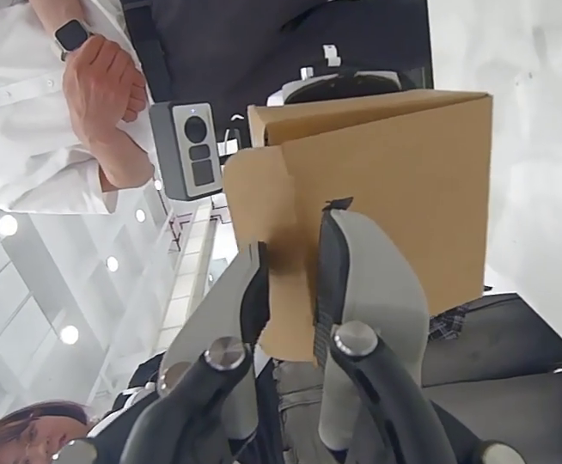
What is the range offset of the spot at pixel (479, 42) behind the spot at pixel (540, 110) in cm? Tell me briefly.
It's 6.9 cm deeper.
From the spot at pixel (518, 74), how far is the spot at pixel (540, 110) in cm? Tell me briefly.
The distance is about 4.4 cm.
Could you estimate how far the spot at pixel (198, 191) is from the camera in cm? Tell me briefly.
The depth is 28.8 cm.
